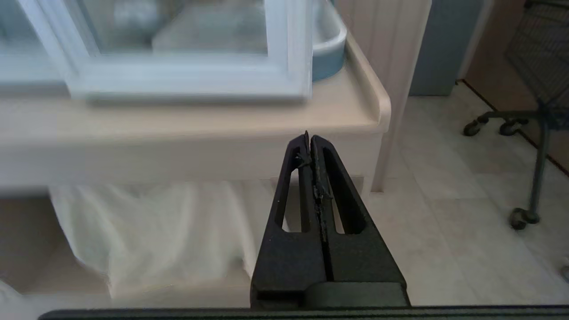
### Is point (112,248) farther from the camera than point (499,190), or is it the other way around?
Point (499,190)

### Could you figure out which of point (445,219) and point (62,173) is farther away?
Point (445,219)

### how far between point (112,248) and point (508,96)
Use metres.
Roughly 2.16 meters

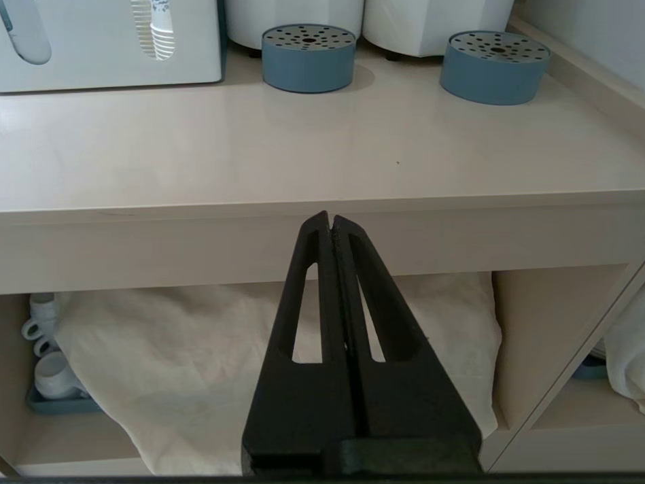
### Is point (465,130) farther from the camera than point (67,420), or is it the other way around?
Point (67,420)

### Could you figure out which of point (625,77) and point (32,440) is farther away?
Point (32,440)

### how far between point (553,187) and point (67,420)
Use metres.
Roughly 0.76 meters

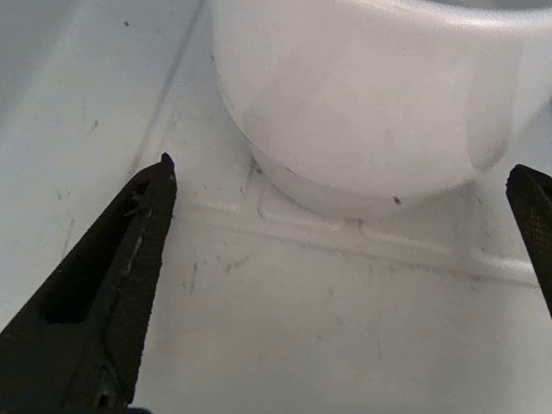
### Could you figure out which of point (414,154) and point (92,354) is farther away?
Point (414,154)

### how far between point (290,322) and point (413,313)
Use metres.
Roughly 0.03 meters

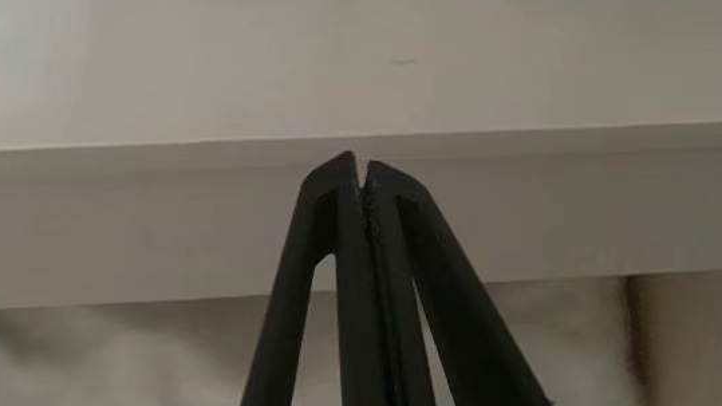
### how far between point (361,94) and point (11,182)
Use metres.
Roughly 0.16 meters

